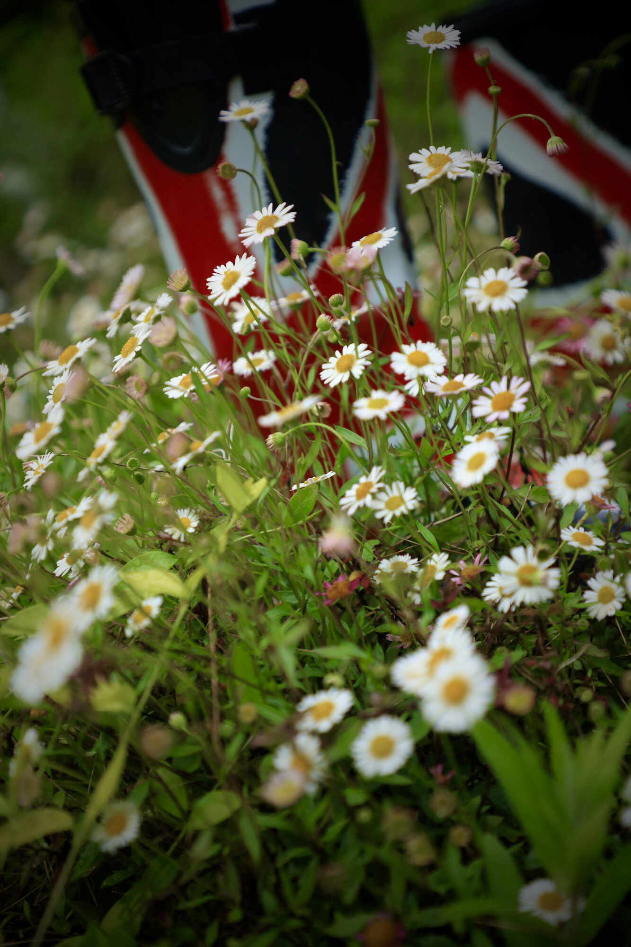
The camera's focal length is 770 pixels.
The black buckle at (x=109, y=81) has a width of 28mm.
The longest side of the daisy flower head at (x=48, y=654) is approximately 25mm.
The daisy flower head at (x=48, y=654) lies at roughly 173mm from the camera.
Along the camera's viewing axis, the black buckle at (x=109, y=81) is 338mm out.
